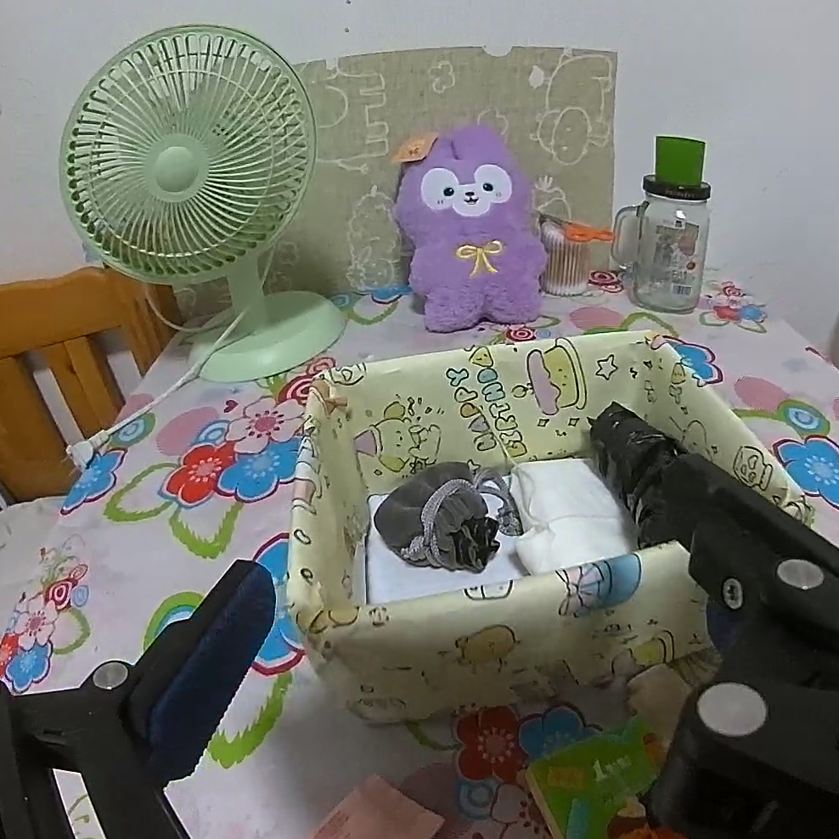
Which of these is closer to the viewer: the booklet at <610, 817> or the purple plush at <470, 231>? booklet
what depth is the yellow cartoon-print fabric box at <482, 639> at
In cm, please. 15.4
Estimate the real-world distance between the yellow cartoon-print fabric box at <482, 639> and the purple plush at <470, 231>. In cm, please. 40.4
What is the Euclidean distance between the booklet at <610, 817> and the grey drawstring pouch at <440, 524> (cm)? 15.6
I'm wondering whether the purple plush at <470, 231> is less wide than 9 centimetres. nope
